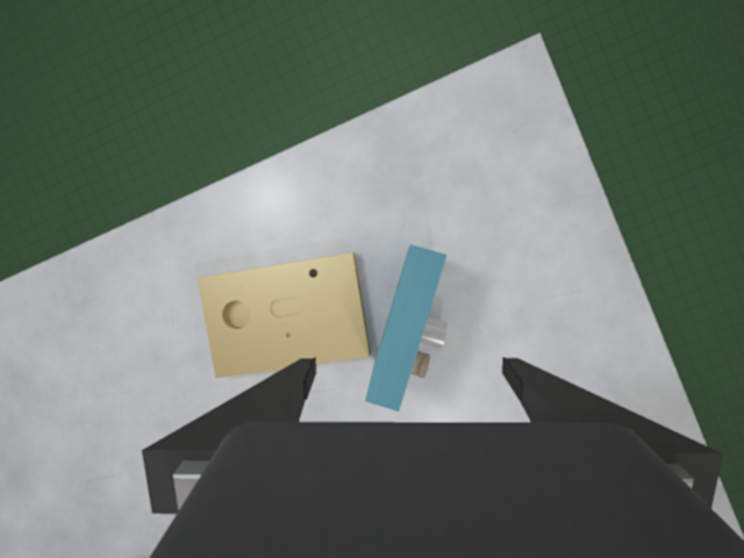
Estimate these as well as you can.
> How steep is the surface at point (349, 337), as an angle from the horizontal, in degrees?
0 degrees
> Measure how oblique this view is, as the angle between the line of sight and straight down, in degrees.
5 degrees
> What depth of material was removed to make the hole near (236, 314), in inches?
0.5 inches
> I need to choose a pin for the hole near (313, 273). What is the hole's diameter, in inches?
0.4 inches
